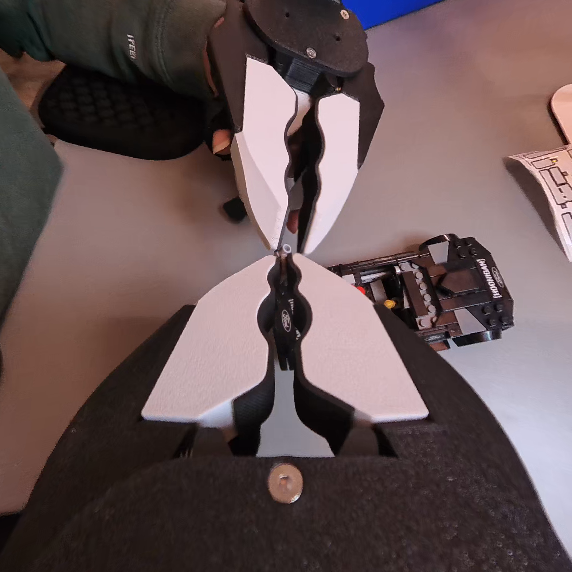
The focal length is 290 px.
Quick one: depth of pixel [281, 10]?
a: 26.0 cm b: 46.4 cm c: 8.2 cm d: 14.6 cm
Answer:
d: 14.6 cm
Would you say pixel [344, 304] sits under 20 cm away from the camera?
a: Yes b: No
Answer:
a: Yes
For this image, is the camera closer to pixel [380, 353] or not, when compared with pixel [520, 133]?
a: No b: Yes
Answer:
b: Yes
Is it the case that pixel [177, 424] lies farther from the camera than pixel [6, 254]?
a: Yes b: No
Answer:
b: No
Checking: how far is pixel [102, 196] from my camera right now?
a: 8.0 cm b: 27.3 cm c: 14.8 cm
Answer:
b: 27.3 cm
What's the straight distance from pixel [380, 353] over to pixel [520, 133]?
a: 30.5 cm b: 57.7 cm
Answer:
a: 30.5 cm
